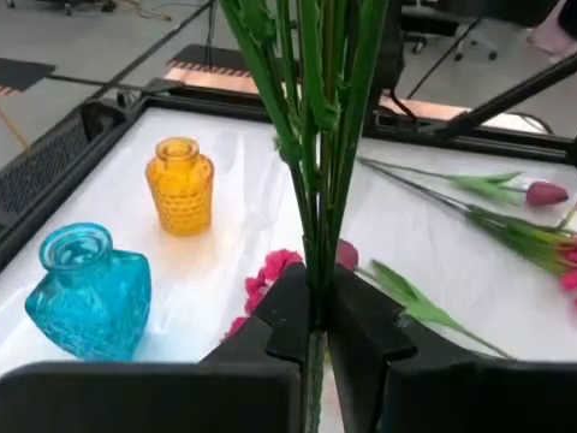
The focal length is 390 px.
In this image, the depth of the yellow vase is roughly 0.424 meters.
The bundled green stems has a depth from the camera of 0.083 meters.
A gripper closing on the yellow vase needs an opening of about 0.070 meters.
